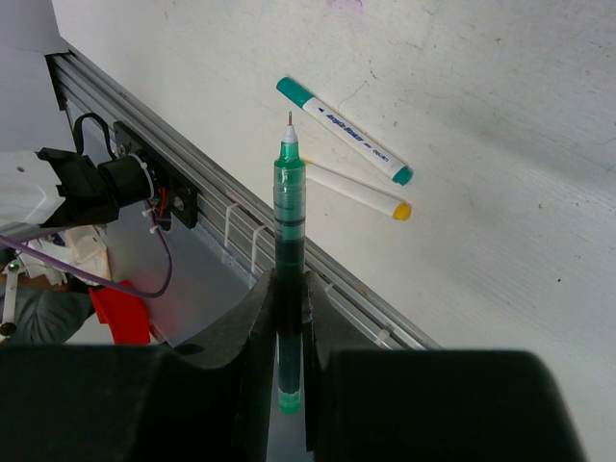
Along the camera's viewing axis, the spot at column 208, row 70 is 0.350 m out.
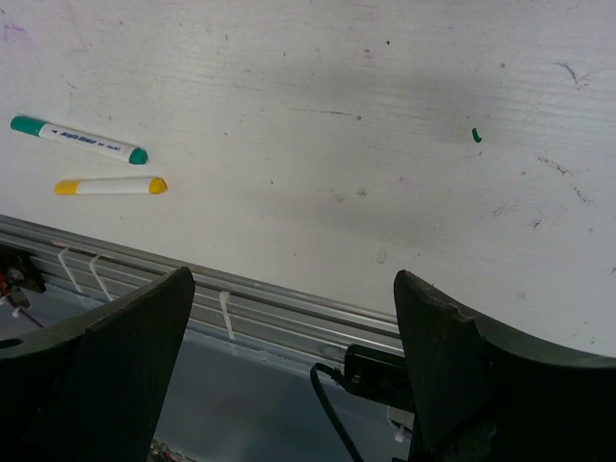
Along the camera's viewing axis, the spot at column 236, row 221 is 0.294 m out.
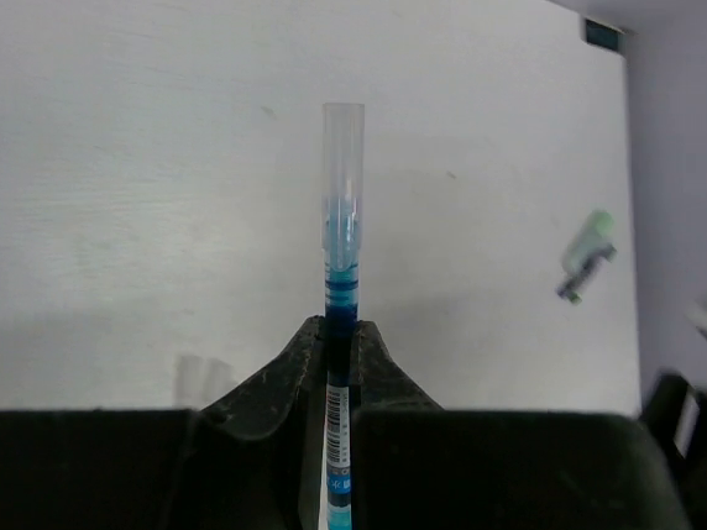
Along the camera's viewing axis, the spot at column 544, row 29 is 0.621 m out.
